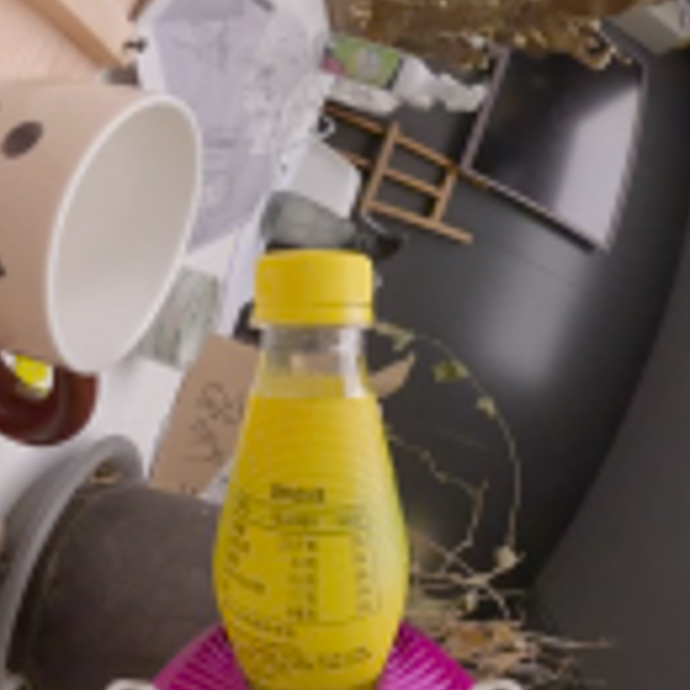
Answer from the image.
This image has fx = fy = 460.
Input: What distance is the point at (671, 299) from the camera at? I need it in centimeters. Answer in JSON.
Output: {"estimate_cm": 234.6}
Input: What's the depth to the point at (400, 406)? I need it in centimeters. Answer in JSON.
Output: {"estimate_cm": 242.0}
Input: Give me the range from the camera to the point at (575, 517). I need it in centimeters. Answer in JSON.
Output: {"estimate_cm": 251.0}
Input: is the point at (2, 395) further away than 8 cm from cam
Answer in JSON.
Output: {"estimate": true}
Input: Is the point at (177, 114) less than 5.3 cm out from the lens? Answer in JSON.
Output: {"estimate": false}
